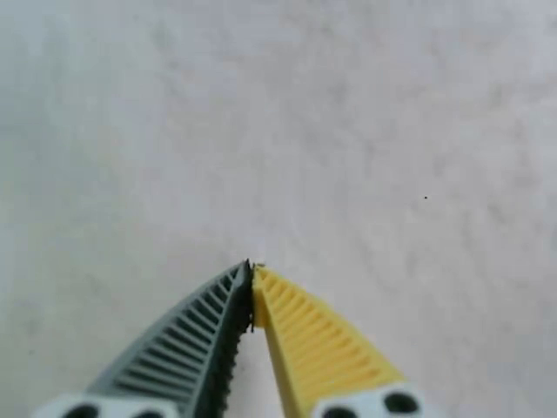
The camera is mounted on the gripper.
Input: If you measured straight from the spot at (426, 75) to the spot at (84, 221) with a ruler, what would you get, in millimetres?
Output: approx. 141 mm
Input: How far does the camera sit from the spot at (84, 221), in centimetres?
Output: approx. 14.8 cm
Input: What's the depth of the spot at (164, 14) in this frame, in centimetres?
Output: approx. 16.2 cm
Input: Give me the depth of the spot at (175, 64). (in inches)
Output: approx. 6.2 in
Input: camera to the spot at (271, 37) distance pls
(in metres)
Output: approx. 0.157 m
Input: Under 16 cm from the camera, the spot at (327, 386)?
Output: yep
